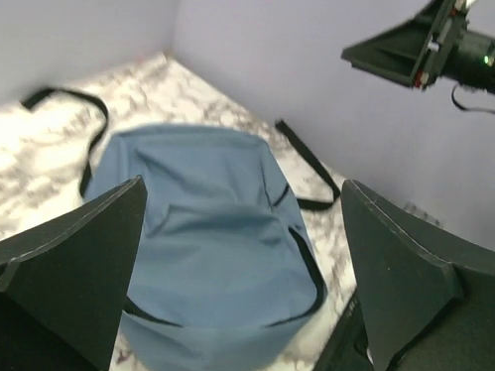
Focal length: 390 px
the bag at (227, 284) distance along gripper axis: 11.2 cm
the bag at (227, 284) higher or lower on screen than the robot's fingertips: lower
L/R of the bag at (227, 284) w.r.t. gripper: left
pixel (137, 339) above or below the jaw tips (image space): below
